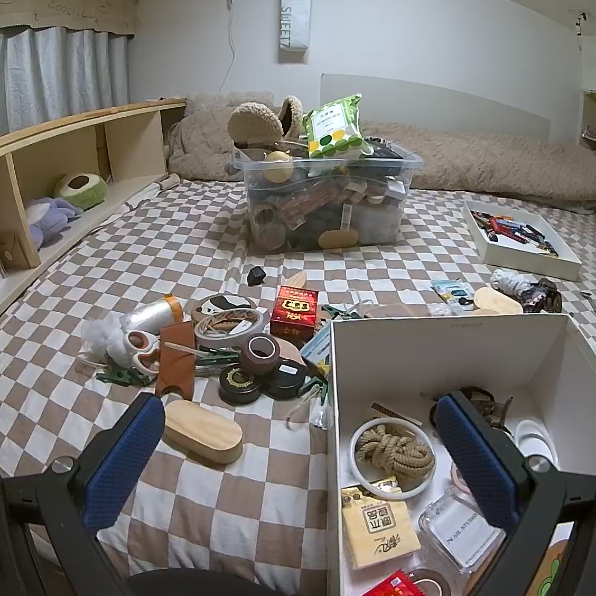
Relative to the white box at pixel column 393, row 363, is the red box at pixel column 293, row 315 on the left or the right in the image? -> left
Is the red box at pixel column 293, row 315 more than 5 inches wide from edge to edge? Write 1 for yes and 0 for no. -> 0
